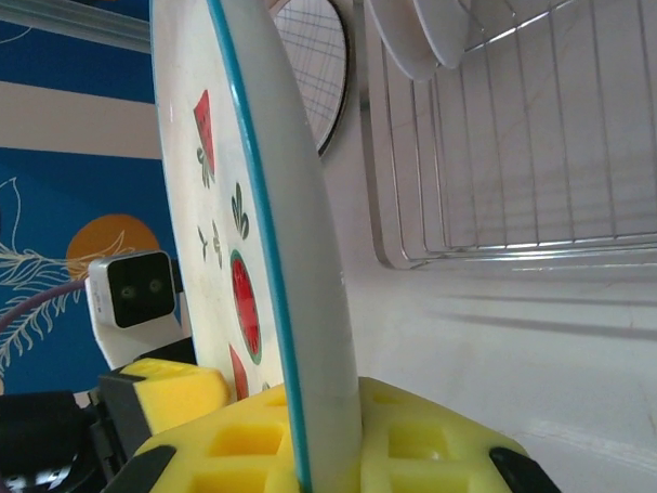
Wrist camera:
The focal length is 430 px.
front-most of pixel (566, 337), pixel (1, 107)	pixel (566, 337)
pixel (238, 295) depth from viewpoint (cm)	15.3
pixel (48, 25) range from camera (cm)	70.9
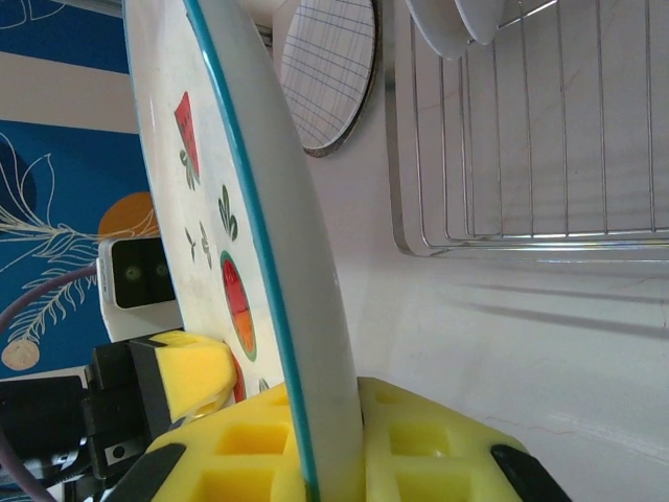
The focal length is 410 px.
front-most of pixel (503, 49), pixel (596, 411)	pixel (596, 411)
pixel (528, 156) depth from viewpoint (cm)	37.9
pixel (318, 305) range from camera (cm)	5.7
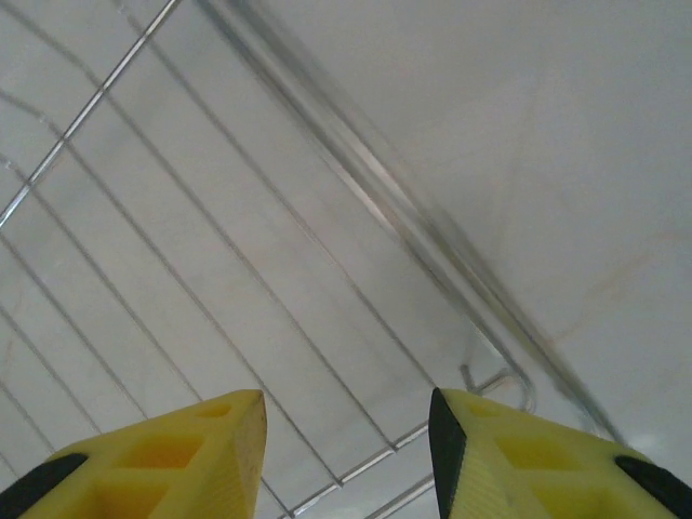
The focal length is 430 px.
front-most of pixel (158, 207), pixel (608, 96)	pixel (608, 96)
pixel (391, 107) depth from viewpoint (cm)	17.7
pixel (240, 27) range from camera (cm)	18.8
